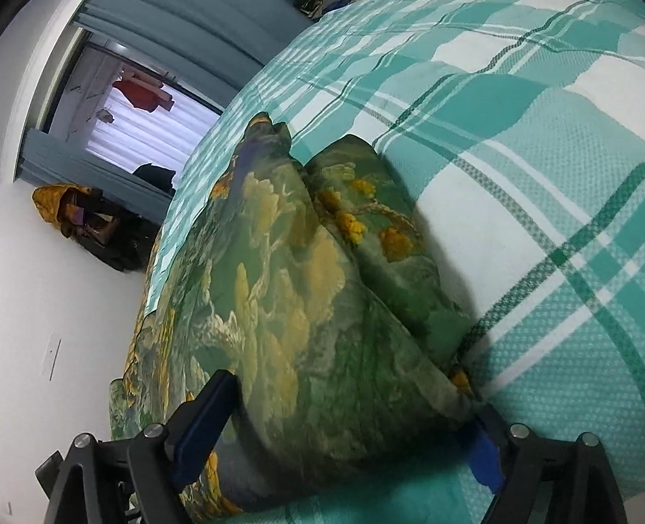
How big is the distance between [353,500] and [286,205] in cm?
12.7

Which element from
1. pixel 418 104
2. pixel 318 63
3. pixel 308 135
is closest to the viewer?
pixel 418 104

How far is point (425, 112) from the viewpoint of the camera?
0.168 m

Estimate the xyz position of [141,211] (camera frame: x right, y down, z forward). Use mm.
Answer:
(-1692, -523, 2246)

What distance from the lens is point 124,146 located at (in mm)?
3052

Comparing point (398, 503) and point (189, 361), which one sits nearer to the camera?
point (398, 503)

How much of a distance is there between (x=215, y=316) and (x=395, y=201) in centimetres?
10.2

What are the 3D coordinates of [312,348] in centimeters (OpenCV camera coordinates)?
(-0.3, 2.5, 8.0)

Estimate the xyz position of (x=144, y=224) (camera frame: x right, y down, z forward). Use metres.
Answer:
(-1.640, -0.390, 2.227)

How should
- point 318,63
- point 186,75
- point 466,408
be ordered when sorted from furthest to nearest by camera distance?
1. point 186,75
2. point 318,63
3. point 466,408

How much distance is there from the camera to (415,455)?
83 mm

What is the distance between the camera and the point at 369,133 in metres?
0.207

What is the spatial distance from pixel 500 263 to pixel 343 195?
0.076 meters

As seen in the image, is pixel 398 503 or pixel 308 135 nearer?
pixel 398 503

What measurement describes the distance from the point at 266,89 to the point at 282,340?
0.947 m

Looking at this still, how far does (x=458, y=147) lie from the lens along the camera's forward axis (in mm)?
132

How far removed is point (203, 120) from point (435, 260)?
400.6cm

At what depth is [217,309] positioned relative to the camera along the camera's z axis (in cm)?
12.9

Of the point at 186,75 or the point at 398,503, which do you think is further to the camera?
the point at 186,75

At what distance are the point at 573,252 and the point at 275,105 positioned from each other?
0.618 m

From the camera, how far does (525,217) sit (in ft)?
0.289

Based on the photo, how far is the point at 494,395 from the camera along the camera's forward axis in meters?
0.076

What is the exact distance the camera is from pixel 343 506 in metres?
0.088
